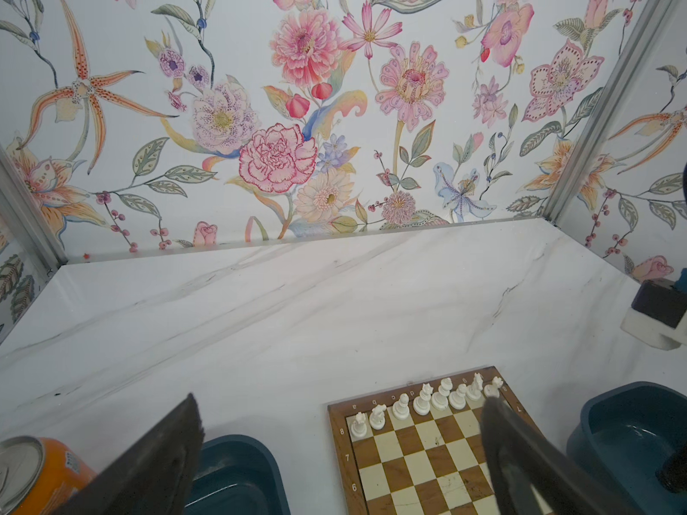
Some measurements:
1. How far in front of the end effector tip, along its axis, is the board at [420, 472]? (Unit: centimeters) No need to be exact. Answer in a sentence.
Depth-wise, along the approach, the board at [420, 472] lies in front of the fingers by 11 cm.
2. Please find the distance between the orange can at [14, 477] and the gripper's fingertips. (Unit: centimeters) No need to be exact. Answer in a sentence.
The gap from the gripper tips to the orange can at [14, 477] is around 27 cm.
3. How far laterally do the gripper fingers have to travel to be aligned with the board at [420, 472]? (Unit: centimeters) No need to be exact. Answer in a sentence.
For the fingers to line up with the board at [420, 472], the hand should shift 8 cm right.
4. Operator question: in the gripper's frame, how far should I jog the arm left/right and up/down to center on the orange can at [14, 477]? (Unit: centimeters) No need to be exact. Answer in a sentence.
To center the orange can at [14, 477] on the tool axis, the gripper moves 22 cm left and 13 cm down.
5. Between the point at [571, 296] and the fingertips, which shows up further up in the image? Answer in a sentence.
In the image, the point at [571, 296] appears further up.
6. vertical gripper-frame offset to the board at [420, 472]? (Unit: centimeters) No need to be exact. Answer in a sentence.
Relative to where the jaws point in the wrist view, the board at [420, 472] is 24 cm down.
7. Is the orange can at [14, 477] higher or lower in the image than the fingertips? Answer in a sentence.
The orange can at [14, 477] is lower in the image.
